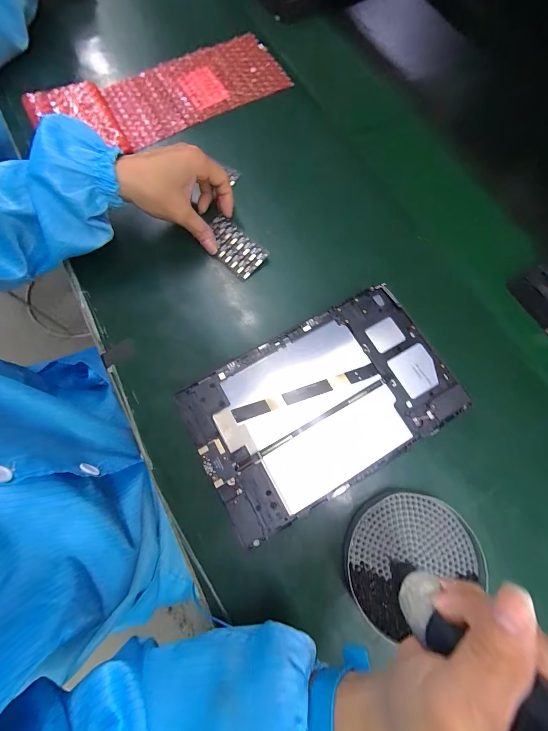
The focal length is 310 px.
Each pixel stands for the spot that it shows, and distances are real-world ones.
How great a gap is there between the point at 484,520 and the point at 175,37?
0.940m

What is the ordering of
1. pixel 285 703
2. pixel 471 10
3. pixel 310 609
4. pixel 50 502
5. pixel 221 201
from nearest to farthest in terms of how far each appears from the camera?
1. pixel 285 703
2. pixel 50 502
3. pixel 310 609
4. pixel 221 201
5. pixel 471 10

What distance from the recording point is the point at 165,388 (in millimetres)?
324

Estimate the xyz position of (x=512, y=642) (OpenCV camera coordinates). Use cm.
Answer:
(10.1, 11.7, 13.1)

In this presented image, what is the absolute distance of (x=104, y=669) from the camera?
0.244 metres

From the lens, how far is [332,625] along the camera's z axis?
275 millimetres

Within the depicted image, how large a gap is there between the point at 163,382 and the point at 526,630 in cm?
31.0

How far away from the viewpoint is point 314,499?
0.900 ft

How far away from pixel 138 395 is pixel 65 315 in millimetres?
919

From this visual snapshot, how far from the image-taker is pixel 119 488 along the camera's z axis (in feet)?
1.209

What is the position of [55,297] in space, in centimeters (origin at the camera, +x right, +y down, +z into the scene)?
(-70.3, -22.4, 101.6)

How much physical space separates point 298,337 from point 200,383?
104 mm

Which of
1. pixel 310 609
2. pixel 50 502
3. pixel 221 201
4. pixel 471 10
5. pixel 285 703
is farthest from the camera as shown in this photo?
pixel 471 10

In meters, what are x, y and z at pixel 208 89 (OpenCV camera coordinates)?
(-0.088, -0.380, 0.414)

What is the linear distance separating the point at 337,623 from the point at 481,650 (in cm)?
17.7

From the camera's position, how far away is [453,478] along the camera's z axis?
289mm

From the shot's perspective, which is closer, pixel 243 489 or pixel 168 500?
pixel 243 489

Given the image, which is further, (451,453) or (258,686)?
(451,453)

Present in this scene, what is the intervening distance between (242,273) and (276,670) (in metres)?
0.332

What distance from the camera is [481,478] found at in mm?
294

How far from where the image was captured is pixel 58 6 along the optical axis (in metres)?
0.452

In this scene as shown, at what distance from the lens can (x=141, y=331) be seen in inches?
13.42

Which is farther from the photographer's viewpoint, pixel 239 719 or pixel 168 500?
pixel 168 500
